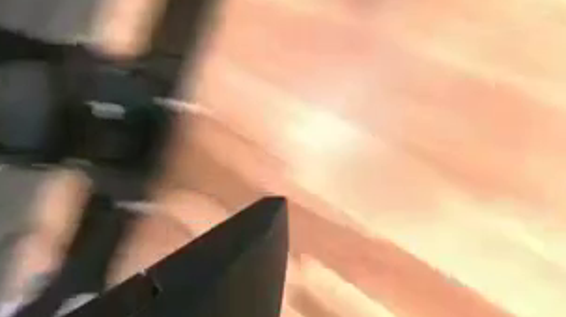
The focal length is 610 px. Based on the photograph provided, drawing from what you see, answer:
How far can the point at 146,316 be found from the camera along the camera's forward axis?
6.8 cm

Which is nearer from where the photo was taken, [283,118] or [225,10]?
[283,118]

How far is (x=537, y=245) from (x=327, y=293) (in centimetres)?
17.5

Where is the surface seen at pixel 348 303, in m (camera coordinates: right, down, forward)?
(0.051, 0.109, 0.465)

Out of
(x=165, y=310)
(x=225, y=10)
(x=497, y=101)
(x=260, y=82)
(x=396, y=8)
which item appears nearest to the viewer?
(x=165, y=310)

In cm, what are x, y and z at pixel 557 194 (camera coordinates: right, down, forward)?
(17.1, 2.4, 35.9)

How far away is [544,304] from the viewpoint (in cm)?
35.8

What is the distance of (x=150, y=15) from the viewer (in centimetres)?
70.4

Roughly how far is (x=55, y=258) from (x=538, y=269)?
22.65 inches

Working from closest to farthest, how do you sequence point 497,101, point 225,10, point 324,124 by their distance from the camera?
point 497,101 < point 324,124 < point 225,10

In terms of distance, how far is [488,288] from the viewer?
0.385 metres

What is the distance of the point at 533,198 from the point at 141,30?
1.625 ft

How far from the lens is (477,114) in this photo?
40.6 cm

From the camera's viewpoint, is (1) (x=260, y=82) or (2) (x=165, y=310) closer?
(2) (x=165, y=310)

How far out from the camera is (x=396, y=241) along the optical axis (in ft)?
1.447

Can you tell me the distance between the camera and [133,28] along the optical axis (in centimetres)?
72.3

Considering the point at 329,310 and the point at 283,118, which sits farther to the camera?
the point at 283,118

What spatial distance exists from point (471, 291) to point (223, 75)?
329 millimetres

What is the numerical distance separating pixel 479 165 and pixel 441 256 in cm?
6.9

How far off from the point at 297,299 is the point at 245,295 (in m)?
0.428

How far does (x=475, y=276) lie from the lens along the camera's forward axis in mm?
393

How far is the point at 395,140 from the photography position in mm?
453

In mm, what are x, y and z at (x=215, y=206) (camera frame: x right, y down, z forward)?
(-59, 43, 588)
